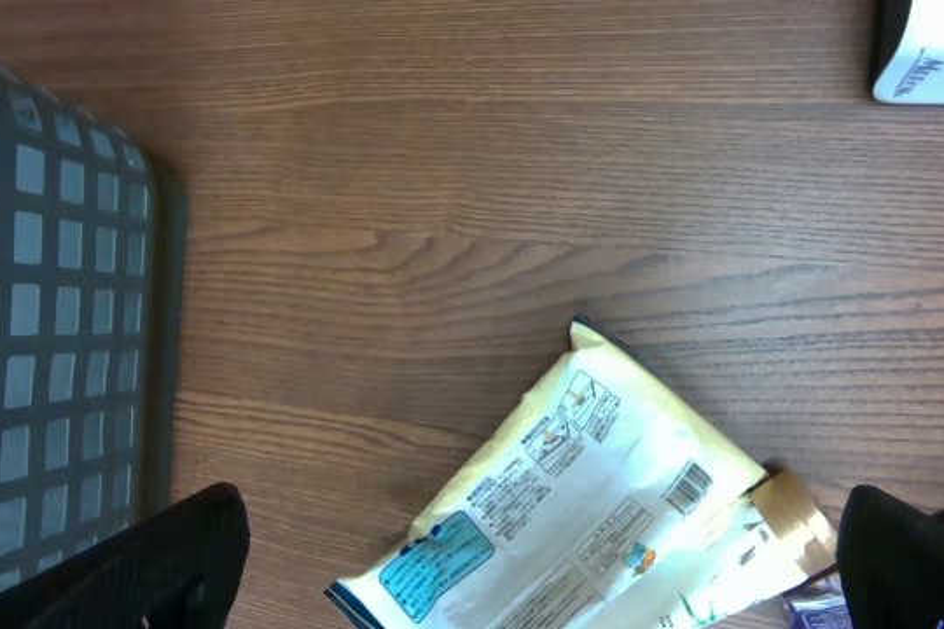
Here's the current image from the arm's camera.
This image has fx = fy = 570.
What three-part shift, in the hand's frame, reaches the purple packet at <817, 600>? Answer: right by 15.5 cm, then down by 20.1 cm, then forward by 13.6 cm
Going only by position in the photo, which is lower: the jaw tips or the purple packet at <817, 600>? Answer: the purple packet at <817, 600>
